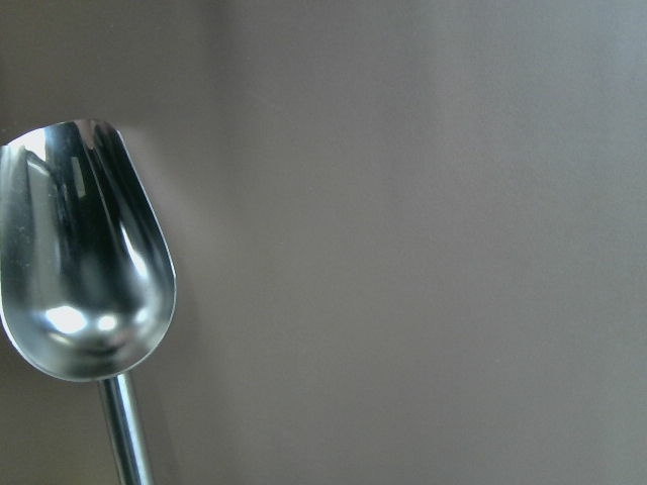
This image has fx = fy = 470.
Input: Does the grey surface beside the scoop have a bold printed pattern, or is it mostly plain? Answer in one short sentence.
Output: The grey surface is mostly plain, with no bold printed pattern.
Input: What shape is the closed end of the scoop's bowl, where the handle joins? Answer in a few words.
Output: Rounded, like a U
Input: So how far away from us is the steel scoop @ (86,264) in this picture? No need to be exact. Spell it out.
Output: Twenty-seven centimetres
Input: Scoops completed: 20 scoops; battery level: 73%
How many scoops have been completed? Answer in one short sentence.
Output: 20 scoops have been completed.
Input: Tell me the distance from the viewpoint to the spot at (5,67). No need to be exact. Spell it out.
Output: Twenty-seven centimetres
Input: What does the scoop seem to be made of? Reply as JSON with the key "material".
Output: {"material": "metal"}
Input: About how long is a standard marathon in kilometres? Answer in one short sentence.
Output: A standard marathon is about 42.2 kilometres long.
Input: Could you estimate how far the spot at (551,187) is from the camera? No need to be exact. Spell it out.
Output: Thirty-one centimetres
Input: What's the camera depth reading for the spot at (238,378)? No need to be exact. Spell it out.
Output: Thirty-one centimetres
